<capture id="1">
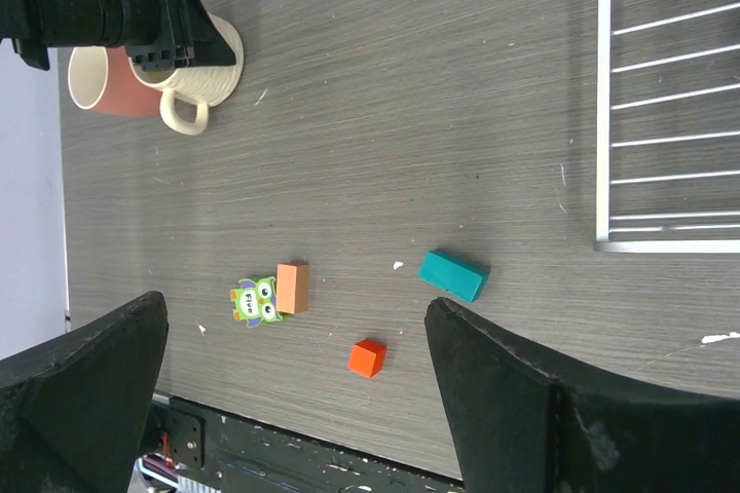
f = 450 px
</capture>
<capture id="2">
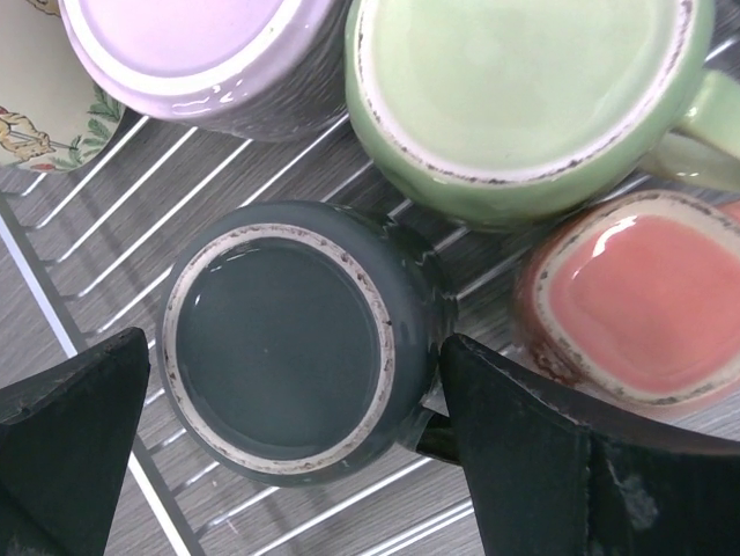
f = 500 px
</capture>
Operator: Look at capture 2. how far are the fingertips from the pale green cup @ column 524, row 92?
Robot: 0.089m
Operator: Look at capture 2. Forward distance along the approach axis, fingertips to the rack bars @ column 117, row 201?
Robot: 0.159m
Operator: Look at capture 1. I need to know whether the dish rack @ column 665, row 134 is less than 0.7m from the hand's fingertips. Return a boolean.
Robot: true
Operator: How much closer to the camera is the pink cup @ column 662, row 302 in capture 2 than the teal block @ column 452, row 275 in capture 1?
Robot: 0.259m
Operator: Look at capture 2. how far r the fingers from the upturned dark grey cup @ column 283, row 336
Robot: 0.021m
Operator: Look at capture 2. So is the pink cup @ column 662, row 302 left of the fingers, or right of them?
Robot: right
